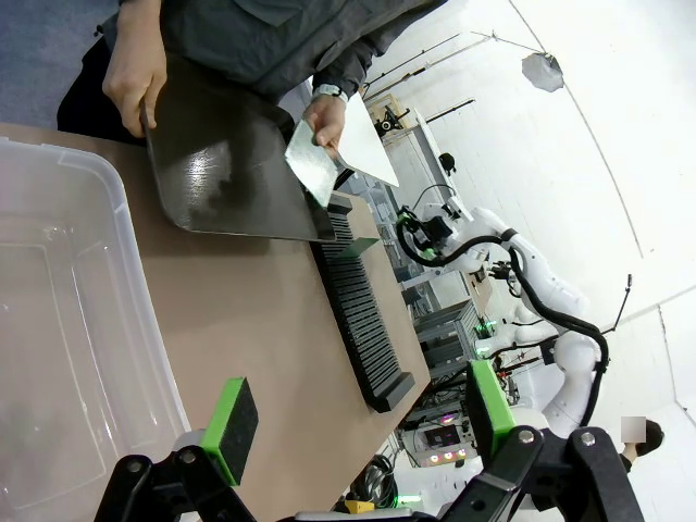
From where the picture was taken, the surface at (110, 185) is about 1.0 ft away.
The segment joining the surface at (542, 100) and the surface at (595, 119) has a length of 1.7 ft.
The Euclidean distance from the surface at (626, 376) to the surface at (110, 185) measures 12.8 ft.
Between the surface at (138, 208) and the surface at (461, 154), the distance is 11.0 ft.
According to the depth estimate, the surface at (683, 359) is 8.5 ft from the camera.
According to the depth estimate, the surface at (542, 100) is 10.0 ft from the camera.
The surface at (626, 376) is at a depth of 9.3 ft.
